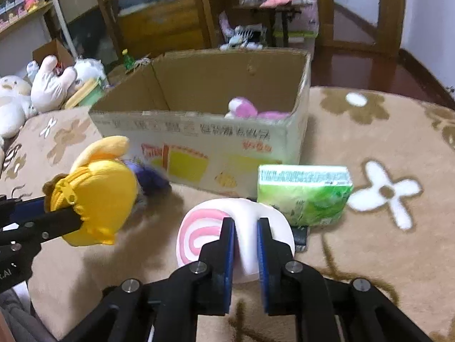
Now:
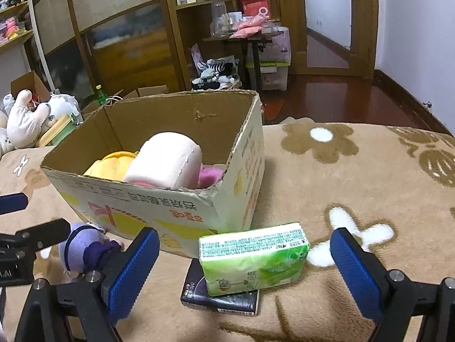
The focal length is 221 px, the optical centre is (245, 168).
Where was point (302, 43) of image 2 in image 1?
[329, 16]
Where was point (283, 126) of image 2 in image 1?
[321, 89]
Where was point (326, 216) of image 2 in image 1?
[363, 168]
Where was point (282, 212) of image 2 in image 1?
[324, 161]
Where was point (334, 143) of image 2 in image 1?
[368, 107]
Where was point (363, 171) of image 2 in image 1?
[394, 134]
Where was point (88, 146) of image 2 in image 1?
[135, 97]
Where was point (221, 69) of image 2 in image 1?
[249, 36]
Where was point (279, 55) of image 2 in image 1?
[306, 26]
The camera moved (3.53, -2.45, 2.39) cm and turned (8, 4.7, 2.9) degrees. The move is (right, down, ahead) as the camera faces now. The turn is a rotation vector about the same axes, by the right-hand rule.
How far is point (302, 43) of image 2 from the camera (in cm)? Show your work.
In image 1: (329, 16)
Lens distortion: too large to triangulate
Depth by eye ≈ 154.7 cm
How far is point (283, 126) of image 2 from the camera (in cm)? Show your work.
In image 1: (321, 89)
Lens distortion: too large to triangulate
Depth by eye ≈ 35.4 cm
